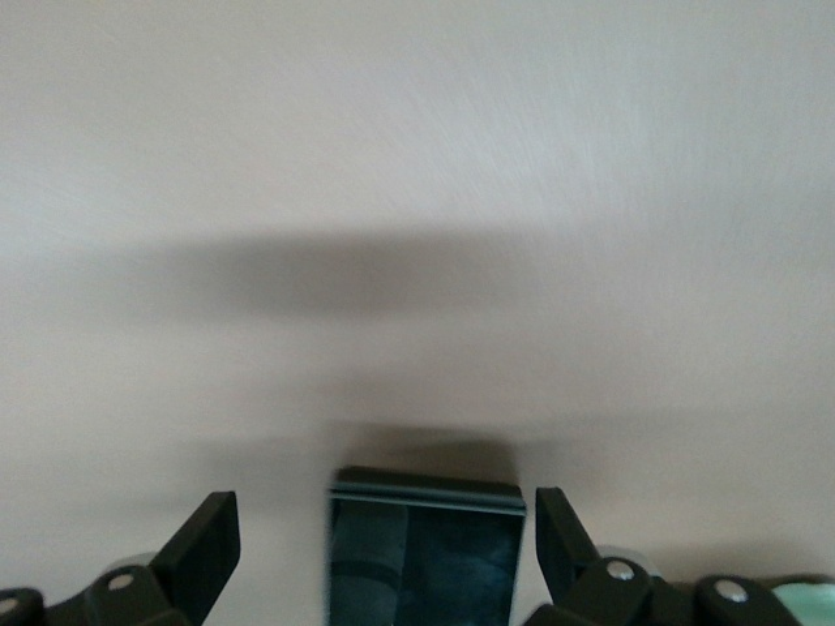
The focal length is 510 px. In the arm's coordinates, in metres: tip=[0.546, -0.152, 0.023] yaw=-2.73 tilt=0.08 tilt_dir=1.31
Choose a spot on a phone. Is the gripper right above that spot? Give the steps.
Phone: pixel (424, 548)
Going straight down, the gripper lands at: (390, 483)
Offset right in the image ≈ 0.012 m
Offset up in the image ≈ -0.022 m
Image right, in the arm's axes = (cos(yaw), sin(yaw)) = (cos(-2.73), sin(-2.73)) = (-0.916, -0.400)
Image up, in the arm's axes = (-sin(yaw), cos(yaw)) = (0.400, -0.916)
Move = offset right × image right + offset up × image up = 0.012 × (-0.916, -0.400) + (-0.022) × (0.400, -0.916) = (-0.020, 0.015) m
Goal = tip + move = (0.546, -0.152) + (-0.020, 0.015) = (0.526, -0.137) m
Length of the move = √((-0.020)² + 0.015²) = 0.025 m
Lined up (within 0.02 m)? 0.025 ≥ 0.02, so no
